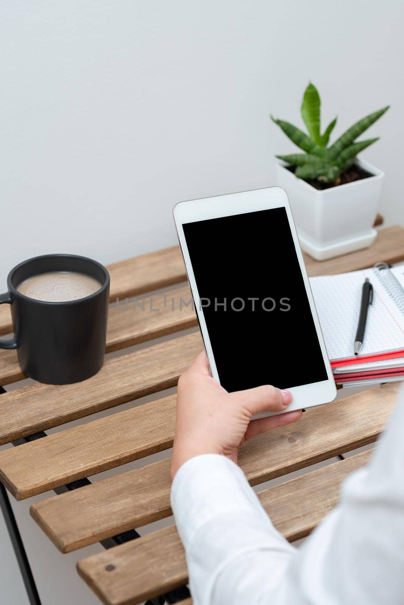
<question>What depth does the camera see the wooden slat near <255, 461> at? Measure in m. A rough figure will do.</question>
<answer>0.90</answer>
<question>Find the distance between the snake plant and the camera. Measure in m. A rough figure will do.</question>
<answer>1.16</answer>
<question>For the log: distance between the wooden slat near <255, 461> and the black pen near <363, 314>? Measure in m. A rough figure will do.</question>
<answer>0.22</answer>
